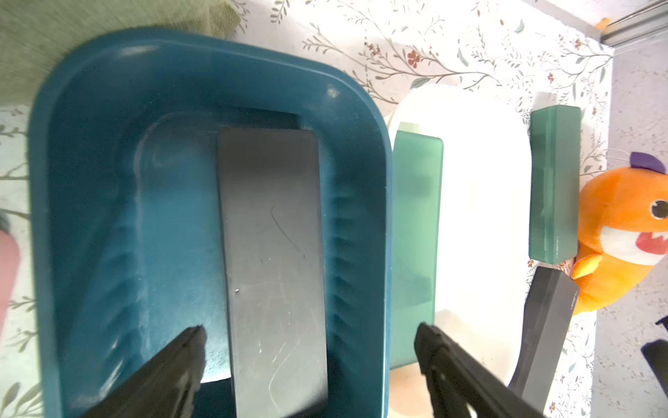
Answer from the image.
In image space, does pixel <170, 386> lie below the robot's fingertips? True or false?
True.
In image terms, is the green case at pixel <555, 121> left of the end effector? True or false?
False.
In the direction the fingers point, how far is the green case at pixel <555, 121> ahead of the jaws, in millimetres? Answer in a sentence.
Only counting the approach direction, the green case at pixel <555, 121> is forward of the fingertip plane by 248 millimetres.
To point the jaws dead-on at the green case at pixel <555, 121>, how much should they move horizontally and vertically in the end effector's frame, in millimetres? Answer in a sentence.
The alignment correction needed for the green case at pixel <555, 121> in the gripper's frame is 303 millimetres to the right and 46 millimetres up.
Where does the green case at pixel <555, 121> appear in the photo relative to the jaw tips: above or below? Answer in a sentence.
The green case at pixel <555, 121> appears above the jaw tips in the photo.
